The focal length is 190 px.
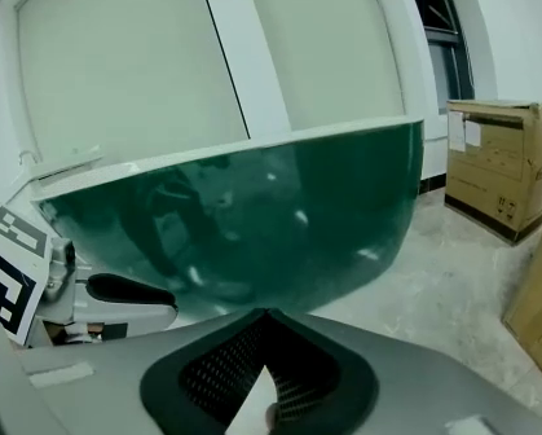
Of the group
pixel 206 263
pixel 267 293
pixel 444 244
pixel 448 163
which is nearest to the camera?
pixel 206 263

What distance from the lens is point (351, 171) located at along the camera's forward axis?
1.206ft

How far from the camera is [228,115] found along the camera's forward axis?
95.8cm

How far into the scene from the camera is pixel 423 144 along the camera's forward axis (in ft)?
1.410

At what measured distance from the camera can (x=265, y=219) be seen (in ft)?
1.185

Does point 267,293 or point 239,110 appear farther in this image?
point 239,110

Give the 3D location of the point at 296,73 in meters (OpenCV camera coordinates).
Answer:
(0.137, -0.763, 0.891)

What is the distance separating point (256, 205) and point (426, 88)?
46.11 inches

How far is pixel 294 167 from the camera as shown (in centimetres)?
33.3

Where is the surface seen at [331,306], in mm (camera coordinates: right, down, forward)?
(200, 293, 598)

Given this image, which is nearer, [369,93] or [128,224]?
[128,224]

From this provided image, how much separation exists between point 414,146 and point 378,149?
135 mm

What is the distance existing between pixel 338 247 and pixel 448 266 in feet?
1.639

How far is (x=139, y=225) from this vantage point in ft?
0.994

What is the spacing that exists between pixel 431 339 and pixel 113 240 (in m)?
0.776

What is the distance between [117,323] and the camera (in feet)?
0.438

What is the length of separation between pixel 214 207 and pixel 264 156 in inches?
4.78

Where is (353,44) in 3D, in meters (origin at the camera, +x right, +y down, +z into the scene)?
(0.458, -0.956, 0.822)

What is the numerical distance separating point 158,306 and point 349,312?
0.565m

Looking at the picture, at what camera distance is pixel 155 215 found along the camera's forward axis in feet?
0.998

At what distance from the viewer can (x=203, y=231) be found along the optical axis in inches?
13.35

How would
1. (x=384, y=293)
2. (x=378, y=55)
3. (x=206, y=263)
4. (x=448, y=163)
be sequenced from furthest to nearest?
1. (x=378, y=55)
2. (x=448, y=163)
3. (x=384, y=293)
4. (x=206, y=263)

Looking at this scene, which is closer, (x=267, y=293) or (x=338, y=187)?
(x=338, y=187)
